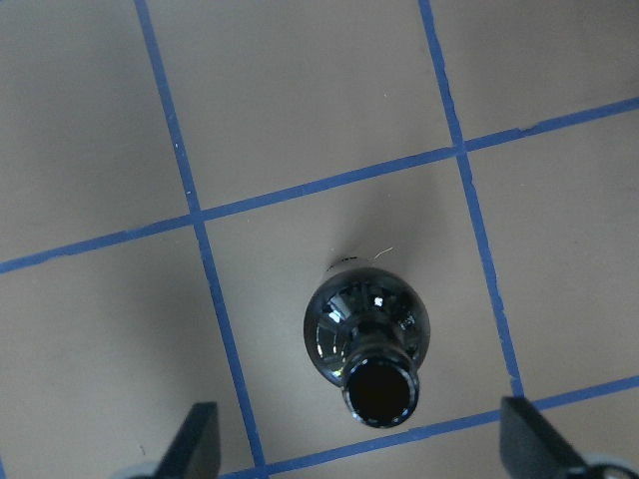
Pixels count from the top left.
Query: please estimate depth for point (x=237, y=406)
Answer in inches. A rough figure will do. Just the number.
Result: 17
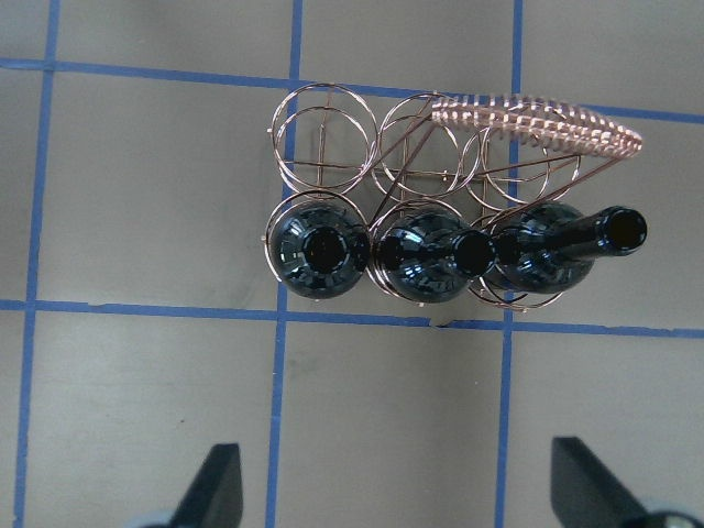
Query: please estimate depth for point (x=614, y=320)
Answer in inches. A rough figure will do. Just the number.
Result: 22
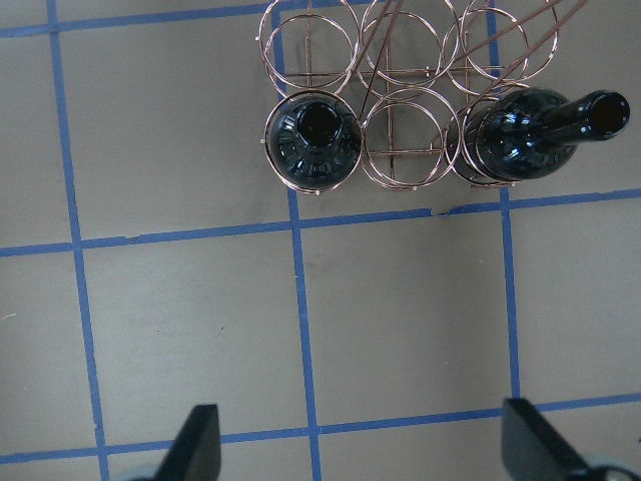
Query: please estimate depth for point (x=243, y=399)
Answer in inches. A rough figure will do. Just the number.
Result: 21
